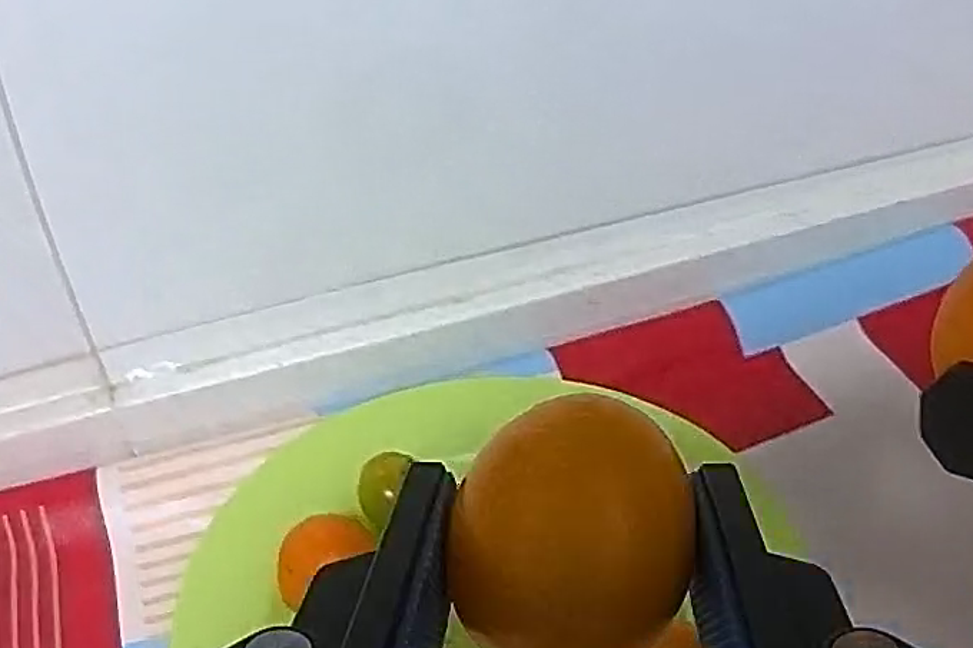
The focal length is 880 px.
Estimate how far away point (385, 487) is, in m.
0.303
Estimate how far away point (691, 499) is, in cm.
11.0
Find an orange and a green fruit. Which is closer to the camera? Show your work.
Orange: pixel (567, 548), depth: about 9.7 cm
Green fruit: pixel (368, 478), depth: about 30.6 cm
Compare the depths: 9.7 < 30.6
Closer to the camera: orange
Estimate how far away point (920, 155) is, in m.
0.441
